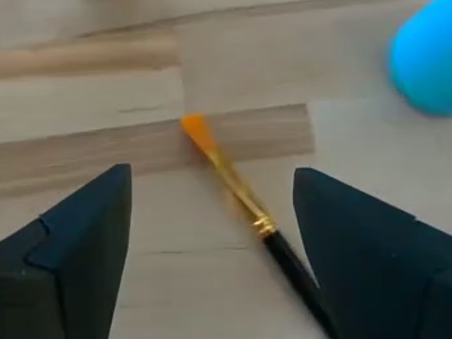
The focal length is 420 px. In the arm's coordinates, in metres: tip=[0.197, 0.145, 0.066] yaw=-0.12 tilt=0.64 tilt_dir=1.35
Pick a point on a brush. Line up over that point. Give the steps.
Brush: at (244, 202)
Going straight down, the gripper lands at: (188, 202)
Gap right in the image ≈ 0.023 m
Gap up in the image ≈ 0.000 m
Image right, in the arm's axes = (cos(yaw), sin(yaw)) = (cos(-0.12), sin(-0.12)) = (0.993, -0.120)
Image up, in the arm's axes = (-sin(yaw), cos(yaw)) = (0.120, 0.993)
Move = gap right * image right + gap up * image up = 0.023 * (0.993, -0.120) + 0.000 * (0.120, 0.993) = (0.023, -0.003) m
Target = tip + move = (0.197, 0.145) + (0.023, -0.003) = (0.220, 0.142) m
Length of the move = sqrt(0.023^2 + (-0.003)^2) = 0.023 m
Already lined up (within 0.02 m)? 0.023 >= 0.02, so no
